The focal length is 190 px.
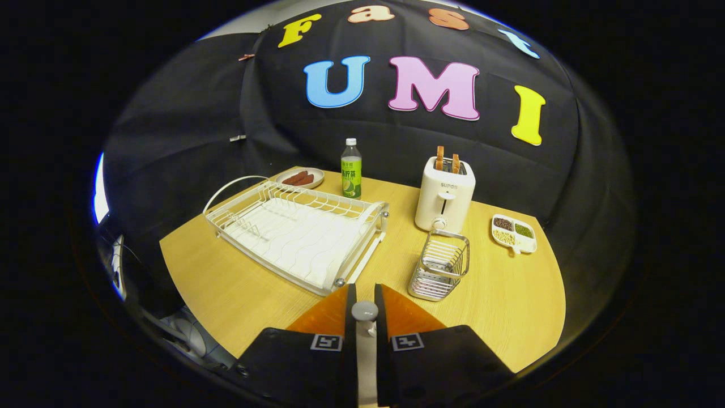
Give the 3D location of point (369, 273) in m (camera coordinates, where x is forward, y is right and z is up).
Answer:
(0.320, 0.002, -0.130)

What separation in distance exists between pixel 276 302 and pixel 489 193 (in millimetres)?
815

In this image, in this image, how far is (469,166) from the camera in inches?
17.43

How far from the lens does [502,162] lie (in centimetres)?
56.5

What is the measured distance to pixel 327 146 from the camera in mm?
777

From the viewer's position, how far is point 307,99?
2.160ft

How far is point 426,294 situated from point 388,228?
0.223m

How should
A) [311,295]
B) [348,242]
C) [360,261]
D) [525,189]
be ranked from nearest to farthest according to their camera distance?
[348,242], [311,295], [360,261], [525,189]

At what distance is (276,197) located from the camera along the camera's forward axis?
22.68 inches

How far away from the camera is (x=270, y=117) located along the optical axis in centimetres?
76.5

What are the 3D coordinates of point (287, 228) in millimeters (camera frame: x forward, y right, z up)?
(424, -198, -46)

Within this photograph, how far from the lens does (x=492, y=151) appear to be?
1.835ft

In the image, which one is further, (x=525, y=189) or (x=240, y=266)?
(x=525, y=189)

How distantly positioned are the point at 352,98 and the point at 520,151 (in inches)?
28.32

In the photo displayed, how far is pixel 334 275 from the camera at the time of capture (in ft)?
0.742

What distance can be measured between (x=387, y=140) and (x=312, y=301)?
665 millimetres

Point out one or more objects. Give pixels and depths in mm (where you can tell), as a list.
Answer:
- basket [440, 266]
- spoon [365, 310]
- counter [510, 295]: 242 mm

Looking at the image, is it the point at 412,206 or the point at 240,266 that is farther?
the point at 412,206
